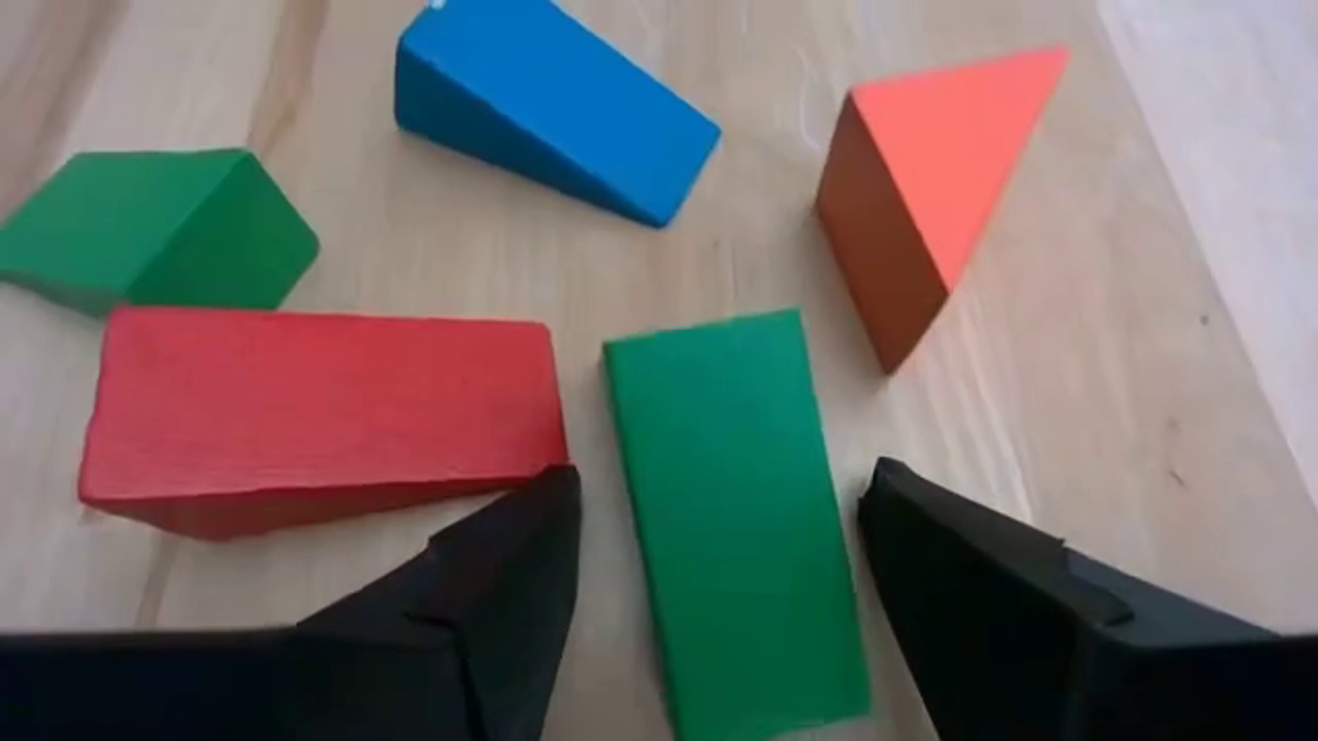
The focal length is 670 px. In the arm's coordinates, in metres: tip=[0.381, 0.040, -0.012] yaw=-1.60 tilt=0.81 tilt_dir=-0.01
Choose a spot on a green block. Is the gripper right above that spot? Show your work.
Green block: pixel (715, 412)
Going straight down, the gripper lands at: (727, 487)
Gap right in the image ≈ -0.003 m
Gap up in the image ≈ 0.004 m
Image right, in the arm's axes = (cos(yaw), sin(yaw)) = (cos(-1.60), sin(-1.60)) = (-0.029, -1.000)
Image up, in the arm's axes = (-sin(yaw), cos(yaw)) = (1.000, -0.029)
Move = gap right · image right + gap up · image up = -0.003 · (-0.029, -1.000) + 0.004 · (1.000, -0.029) = (0.004, 0.003) m
Target = tip + move = (0.381, 0.040) + (0.004, 0.003) = (0.385, 0.043) m
Length of the move = √(0.004² + 0.003²) = 0.005 m
Lined up (within 0.02 m)? 0.005 < 0.02, so yes
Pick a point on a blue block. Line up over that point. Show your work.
Blue block: pixel (519, 91)
Going straight down, the gripper lands at: (727, 487)
Gap right in the image ≈ -0.036 m
Gap up in the image ≈ 0.067 m
Image right, in the arm's axes = (cos(yaw), sin(yaw)) = (cos(-1.60), sin(-1.60)) = (-0.029, -1.000)
Image up, in the arm's axes = (-sin(yaw), cos(yaw)) = (1.000, -0.029)
Move = gap right · image right + gap up · image up = -0.036 · (-0.029, -1.000) + 0.067 · (1.000, -0.029) = (0.068, 0.034) m
Target = tip + move = (0.381, 0.040) + (0.068, 0.034) = (0.449, 0.074) m
Length of the move = √(0.068² + 0.034²) = 0.076 m
Lined up before the move (within 0.02 m)? 0.076 ≥ 0.02, so no
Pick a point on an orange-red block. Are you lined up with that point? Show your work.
Orange-red block: pixel (281, 420)
Going straight down, the gripper lands at: (727, 487)
Gap right in the image ≈ -0.061 m
Gap up in the image ≈ 0.002 m
Image right, in the arm's axes = (cos(yaw), sin(yaw)) = (cos(-1.60), sin(-1.60)) = (-0.029, -1.000)
Image up, in the arm's axes = (-sin(yaw), cos(yaw)) = (1.000, -0.029)
Move = gap right · image right + gap up · image up = -0.061 · (-0.029, -1.000) + 0.002 · (1.000, -0.029) = (0.004, 0.061) m
Target = tip + move = (0.381, 0.040) + (0.004, 0.061) = (0.385, 0.101) m
Length of the move = √(0.004² + 0.061²) = 0.061 m
Lined up (within 0.02 m)? 0.061 ≥ 0.02, so no
